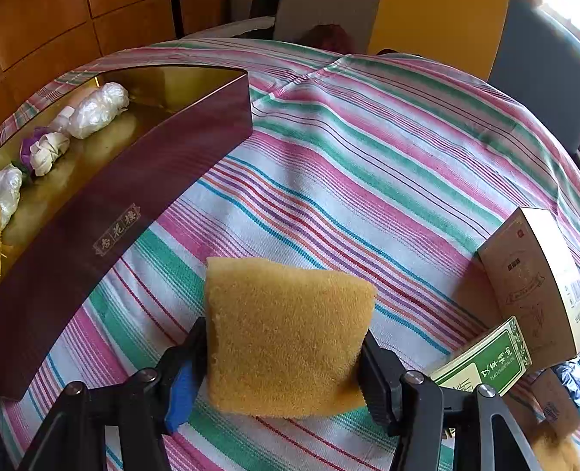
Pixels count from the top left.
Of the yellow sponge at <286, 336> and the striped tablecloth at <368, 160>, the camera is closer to the yellow sponge.
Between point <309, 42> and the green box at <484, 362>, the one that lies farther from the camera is point <309, 42>.
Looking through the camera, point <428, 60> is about 319 mm away.
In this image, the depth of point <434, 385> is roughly 63 mm.
